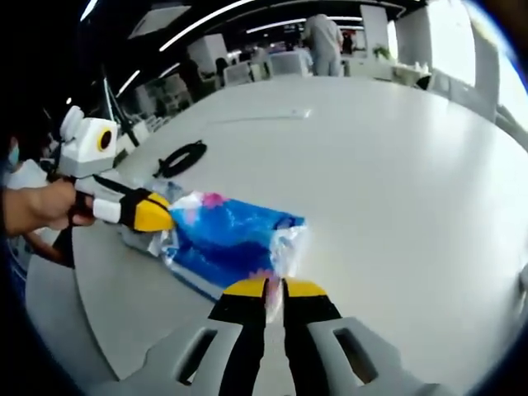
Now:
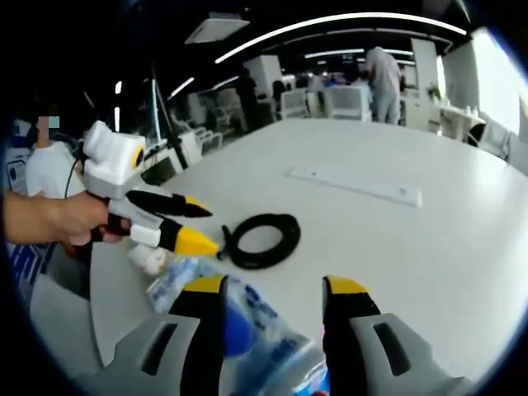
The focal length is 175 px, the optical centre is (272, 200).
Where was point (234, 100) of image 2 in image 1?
[180, 84]
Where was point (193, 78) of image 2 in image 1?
[139, 71]
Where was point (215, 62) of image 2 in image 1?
[160, 50]
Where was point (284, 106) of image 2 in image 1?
[227, 80]
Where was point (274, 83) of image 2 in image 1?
[216, 61]
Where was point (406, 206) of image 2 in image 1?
[290, 118]
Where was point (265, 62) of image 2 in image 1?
[209, 42]
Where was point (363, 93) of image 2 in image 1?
[301, 56]
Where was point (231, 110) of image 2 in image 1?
[179, 94]
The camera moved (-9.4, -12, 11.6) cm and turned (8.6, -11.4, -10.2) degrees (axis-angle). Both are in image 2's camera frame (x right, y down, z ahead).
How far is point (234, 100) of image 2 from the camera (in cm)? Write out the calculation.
Same point in image 1: (180, 84)
Lens distortion: too large to triangulate
Estimated depth ≈ 376.2 cm
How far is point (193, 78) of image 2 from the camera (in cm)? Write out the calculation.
Same point in image 1: (139, 71)
Lens distortion: too large to triangulate
Estimated depth ≈ 348.3 cm
